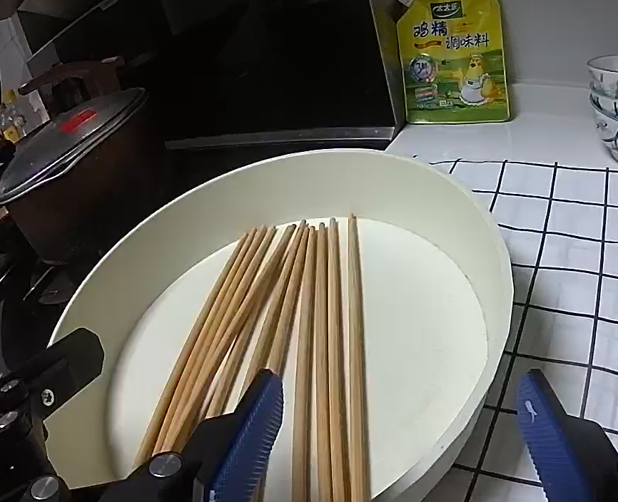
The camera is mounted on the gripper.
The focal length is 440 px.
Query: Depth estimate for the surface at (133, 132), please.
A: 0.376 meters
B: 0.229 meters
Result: A
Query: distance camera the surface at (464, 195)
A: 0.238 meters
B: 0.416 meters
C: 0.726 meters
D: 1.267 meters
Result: A
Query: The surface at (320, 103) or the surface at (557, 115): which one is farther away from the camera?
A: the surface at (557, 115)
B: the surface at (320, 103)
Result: B
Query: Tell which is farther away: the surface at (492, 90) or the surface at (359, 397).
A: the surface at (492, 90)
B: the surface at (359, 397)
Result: A
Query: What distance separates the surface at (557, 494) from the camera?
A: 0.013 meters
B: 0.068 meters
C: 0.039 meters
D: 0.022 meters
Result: B
